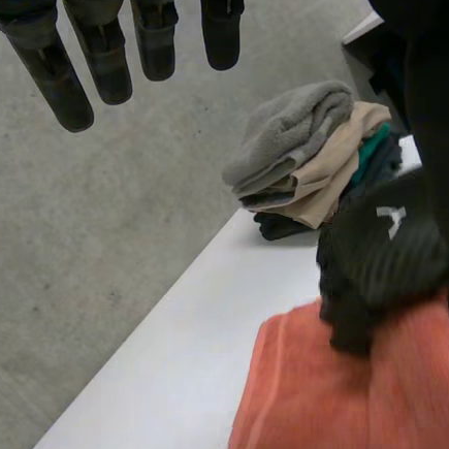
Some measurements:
Along its longest axis, the cloth seen at x=291, y=125 measures 0.23 m.
The cloth seen at x=291, y=125 is at a depth of 0.56 m.
